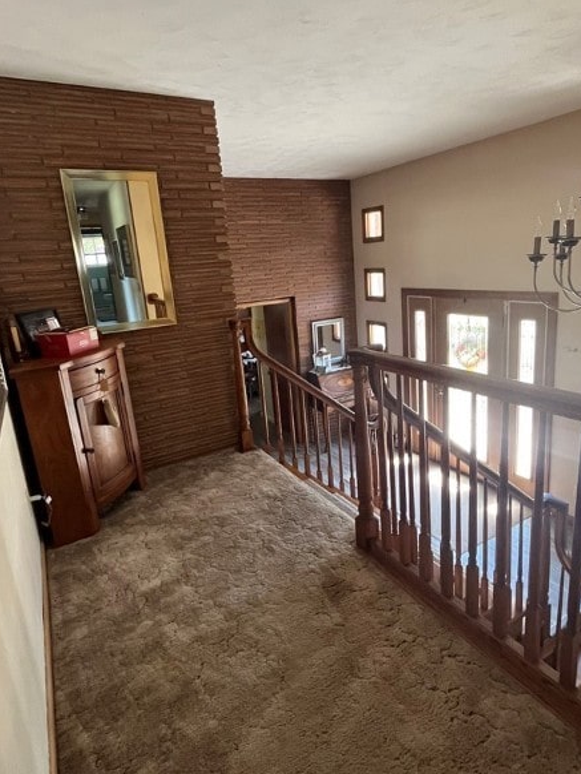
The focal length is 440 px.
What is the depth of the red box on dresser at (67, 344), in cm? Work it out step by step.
Edges: (37, 347), (99, 338)
Physical size ≈ 34.6 cm
Size in the image = √((99 - 37)² + (347 - 338)²) = 63 px
Depth = focal length · physical size / size in the image = 440 · 34.6 / 63 = 241.7 cm
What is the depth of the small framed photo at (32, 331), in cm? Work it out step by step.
Edges: (21, 311), (37, 353)
Physical size ≈ 26.2 cm
Size in the image = √((37 - 21)² + (353 - 311)²) = 45 px
Depth = focal length · physical size / size in the image = 440 · 26.2 / 45 = 256.2 cm
